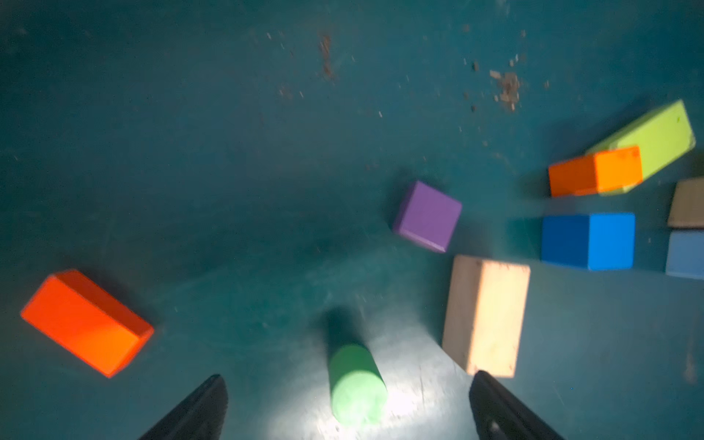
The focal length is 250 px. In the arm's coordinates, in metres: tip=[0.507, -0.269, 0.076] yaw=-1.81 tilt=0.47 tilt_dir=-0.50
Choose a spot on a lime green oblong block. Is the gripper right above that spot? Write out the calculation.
Lime green oblong block: at (358, 388)
Going straight down, the gripper lands at: (335, 325)
Offset right in the picture ≈ 0.009 m
Offset up in the picture ≈ -0.019 m
Picture right, in the arm's axes = (cos(yaw), sin(yaw)) = (cos(-1.81), sin(-1.81)) = (-0.237, -0.972)
Picture up, in the arm's axes = (-sin(yaw), cos(yaw)) = (0.972, -0.237)
Move = offset right × picture right + offset up × picture up = 0.009 × (-0.237, -0.972) + (-0.019) × (0.972, -0.237) = (-0.021, -0.004) m
Target = tip + move = (0.507, -0.269) + (-0.021, -0.004) = (0.486, -0.273) m
Distance to move = √((-0.021)² + (-0.004)²) = 0.021 m
Lined up (within 0.02 m)? 0.021 ≥ 0.02, so no
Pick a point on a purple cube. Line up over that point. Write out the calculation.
Purple cube: at (429, 214)
Going straight down, the gripper lands at: (335, 325)
Offset right in the picture ≈ 0.051 m
Offset up in the picture ≈ 0.062 m
Picture right, in the arm's axes = (cos(yaw), sin(yaw)) = (cos(-1.81), sin(-1.81)) = (-0.237, -0.972)
Picture up, in the arm's axes = (-sin(yaw), cos(yaw)) = (0.972, -0.237)
Move = offset right × picture right + offset up × picture up = 0.051 × (-0.237, -0.972) + 0.062 × (0.972, -0.237) = (0.048, -0.064) m
Target = tip + move = (0.507, -0.269) + (0.048, -0.064) = (0.555, -0.333) m
Distance to move = √(0.048² + (-0.064)²) = 0.080 m
Already lined up (within 0.02 m)? 0.080 ≥ 0.02, so no
